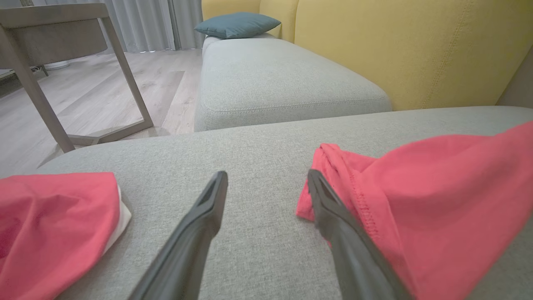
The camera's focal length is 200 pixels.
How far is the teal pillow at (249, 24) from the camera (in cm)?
151.1
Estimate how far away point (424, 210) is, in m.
0.138
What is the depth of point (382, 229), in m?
0.115
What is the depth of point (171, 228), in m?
0.176
